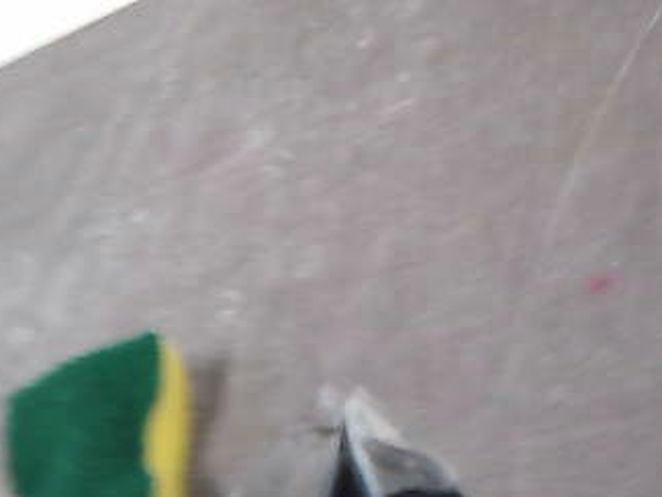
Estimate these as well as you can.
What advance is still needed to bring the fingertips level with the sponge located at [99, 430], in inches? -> 5.7 in
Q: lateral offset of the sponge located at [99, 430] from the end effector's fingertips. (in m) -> left: 0.080 m
